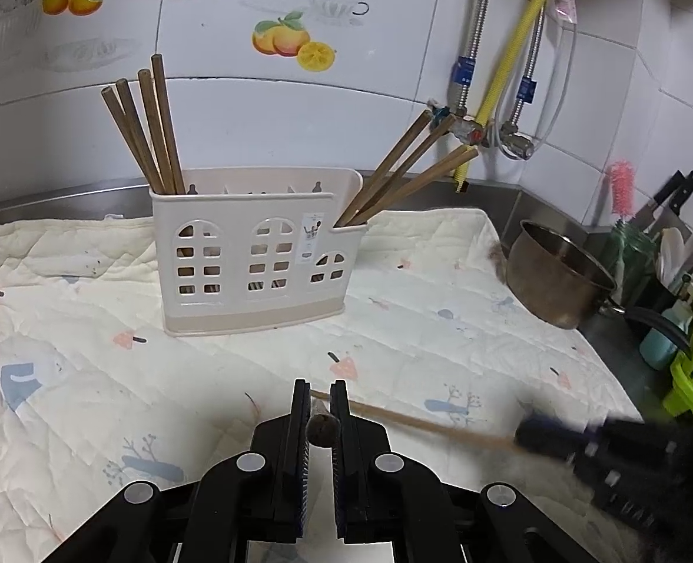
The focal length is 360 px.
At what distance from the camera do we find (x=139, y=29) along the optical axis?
0.799ft

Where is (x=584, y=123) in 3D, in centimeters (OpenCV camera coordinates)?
(43.3, -28.8, 50.7)

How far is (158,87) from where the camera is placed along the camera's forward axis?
18.1 centimetres

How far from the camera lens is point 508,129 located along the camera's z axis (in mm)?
514

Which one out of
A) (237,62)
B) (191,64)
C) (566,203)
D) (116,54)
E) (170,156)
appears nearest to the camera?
(170,156)

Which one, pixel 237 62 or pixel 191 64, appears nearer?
pixel 191 64

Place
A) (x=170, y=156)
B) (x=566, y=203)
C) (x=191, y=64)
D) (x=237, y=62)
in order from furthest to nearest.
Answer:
1. (x=566, y=203)
2. (x=237, y=62)
3. (x=191, y=64)
4. (x=170, y=156)

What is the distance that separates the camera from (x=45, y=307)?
27.1 centimetres

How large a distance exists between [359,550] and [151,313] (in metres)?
0.286

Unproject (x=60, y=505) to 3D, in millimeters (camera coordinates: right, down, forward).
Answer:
(-191, 150, 150)

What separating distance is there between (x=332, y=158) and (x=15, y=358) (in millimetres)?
424

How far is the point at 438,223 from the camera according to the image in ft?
1.813

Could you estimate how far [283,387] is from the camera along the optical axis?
296 mm

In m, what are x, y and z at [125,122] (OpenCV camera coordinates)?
(-0.137, -0.103, 0.182)

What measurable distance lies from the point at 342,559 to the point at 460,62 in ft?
1.827

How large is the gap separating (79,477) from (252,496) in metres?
0.214

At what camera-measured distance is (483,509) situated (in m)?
0.061

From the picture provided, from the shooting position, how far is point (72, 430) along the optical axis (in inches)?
7.89

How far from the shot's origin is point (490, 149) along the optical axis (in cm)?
57.8

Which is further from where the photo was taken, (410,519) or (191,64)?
(191,64)

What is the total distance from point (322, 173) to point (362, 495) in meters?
0.321

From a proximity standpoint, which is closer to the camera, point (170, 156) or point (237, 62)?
point (170, 156)

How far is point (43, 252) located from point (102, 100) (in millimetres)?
162
